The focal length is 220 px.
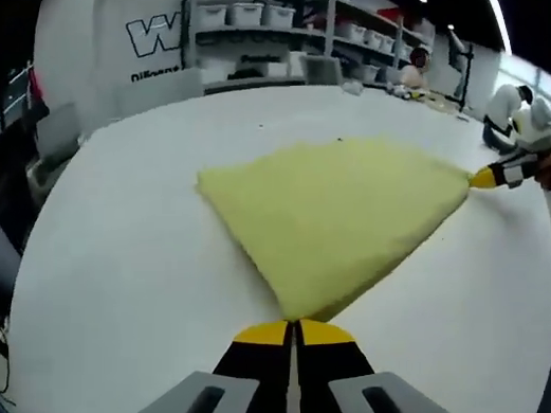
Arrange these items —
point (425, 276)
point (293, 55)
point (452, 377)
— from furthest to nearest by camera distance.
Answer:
point (293, 55) → point (425, 276) → point (452, 377)

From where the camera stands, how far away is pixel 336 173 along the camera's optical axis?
263 millimetres

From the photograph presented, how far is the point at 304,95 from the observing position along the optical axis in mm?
774

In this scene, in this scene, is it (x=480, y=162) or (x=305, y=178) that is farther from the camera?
(x=480, y=162)

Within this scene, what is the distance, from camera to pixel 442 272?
0.148 m

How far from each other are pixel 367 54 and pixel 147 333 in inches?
164.35

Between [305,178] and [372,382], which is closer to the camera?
[372,382]

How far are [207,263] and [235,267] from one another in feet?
0.077

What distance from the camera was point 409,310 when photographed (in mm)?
126

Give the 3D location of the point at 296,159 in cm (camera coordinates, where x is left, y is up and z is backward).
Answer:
(-2.7, 6.3, -29.3)

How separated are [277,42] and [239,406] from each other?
316.2 centimetres

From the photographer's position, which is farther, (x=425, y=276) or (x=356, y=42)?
(x=356, y=42)

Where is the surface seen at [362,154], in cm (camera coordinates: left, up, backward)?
(-12.9, 8.1, -31.4)

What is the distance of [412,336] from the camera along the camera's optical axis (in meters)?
0.110

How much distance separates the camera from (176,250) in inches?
7.10

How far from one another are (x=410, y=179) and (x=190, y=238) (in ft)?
0.892

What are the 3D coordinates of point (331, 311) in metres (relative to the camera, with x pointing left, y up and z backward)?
(-0.036, -0.068, -0.131)

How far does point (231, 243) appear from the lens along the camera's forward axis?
0.187m

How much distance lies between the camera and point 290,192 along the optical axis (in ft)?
0.754

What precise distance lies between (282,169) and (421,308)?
209 mm

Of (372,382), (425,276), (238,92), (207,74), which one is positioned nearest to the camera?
(372,382)

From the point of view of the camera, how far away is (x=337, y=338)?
0.082 metres

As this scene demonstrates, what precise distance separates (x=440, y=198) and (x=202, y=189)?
11.45 inches
